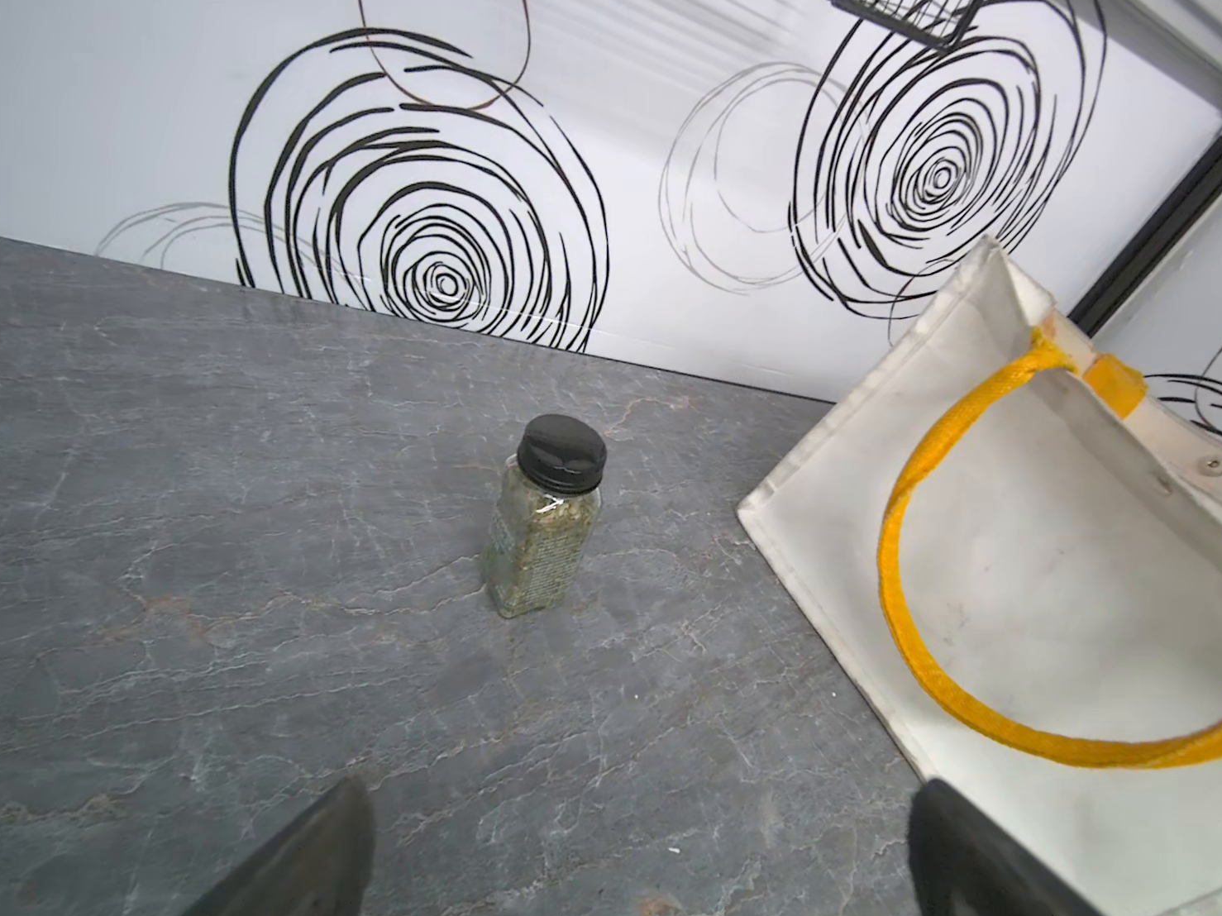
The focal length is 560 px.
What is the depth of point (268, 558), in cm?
28.8
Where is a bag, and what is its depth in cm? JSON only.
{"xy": [1057, 538], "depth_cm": 30.9}
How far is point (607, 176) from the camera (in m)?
0.50
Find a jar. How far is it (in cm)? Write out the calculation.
Position in the image: (542, 538)
Opposite edges: (523, 614), (568, 416)
Span in the image = sqrt((568 - 523)**2 + (614 - 416)**2) = 203 px
Actual span ~ 10.7 cm
Depth = focal length * actual span / span in the image = 560 * 10.7 / 203 = 29.5 cm
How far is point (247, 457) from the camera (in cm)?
32.8
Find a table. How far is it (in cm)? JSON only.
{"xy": [198, 495], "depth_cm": 30.0}
